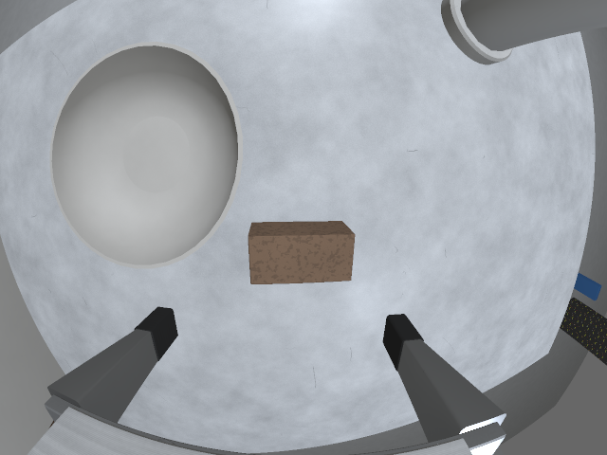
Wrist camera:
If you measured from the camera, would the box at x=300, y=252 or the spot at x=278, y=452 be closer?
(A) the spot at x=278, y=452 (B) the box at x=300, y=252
B

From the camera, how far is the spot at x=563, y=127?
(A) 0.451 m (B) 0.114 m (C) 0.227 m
C

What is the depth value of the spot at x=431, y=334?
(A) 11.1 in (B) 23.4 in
A

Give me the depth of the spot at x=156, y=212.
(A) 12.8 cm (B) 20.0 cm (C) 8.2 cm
B

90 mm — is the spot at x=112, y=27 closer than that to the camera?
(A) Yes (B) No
B

